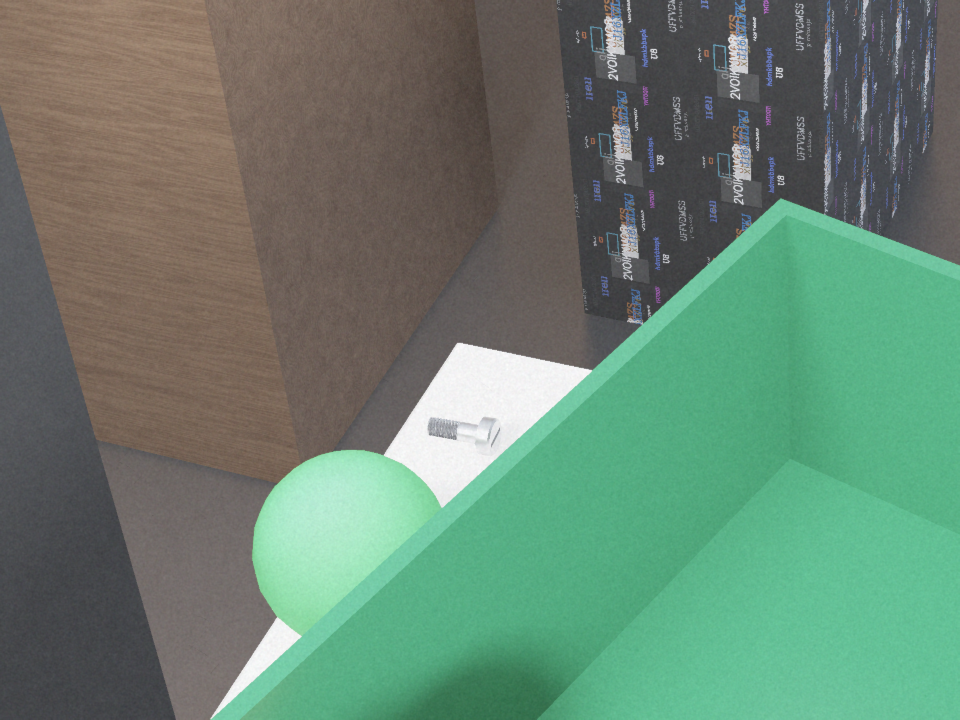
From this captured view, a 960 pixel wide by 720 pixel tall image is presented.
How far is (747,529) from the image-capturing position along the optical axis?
836 millimetres

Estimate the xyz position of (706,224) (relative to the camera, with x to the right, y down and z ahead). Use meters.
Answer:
(0.226, -0.135, 2.244)

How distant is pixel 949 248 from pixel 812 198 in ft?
1.030

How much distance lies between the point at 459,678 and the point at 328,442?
1.536 meters

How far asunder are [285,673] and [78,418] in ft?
1.535

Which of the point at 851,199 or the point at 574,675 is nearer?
the point at 574,675

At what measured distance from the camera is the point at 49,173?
2081 millimetres

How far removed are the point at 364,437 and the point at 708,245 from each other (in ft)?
1.306

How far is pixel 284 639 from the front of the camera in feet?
2.693

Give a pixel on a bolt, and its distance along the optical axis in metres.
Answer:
(469, 432), 0.881 metres

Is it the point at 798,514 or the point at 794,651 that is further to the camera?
the point at 798,514

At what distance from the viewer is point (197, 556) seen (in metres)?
2.177

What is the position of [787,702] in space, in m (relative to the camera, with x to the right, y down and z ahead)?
(0.105, 0.117, 0.771)

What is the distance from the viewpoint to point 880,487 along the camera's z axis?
83.7 cm

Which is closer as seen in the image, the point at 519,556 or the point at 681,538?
the point at 519,556

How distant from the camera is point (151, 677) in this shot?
120.8cm

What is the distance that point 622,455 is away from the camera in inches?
29.77

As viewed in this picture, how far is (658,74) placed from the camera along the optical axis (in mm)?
2149
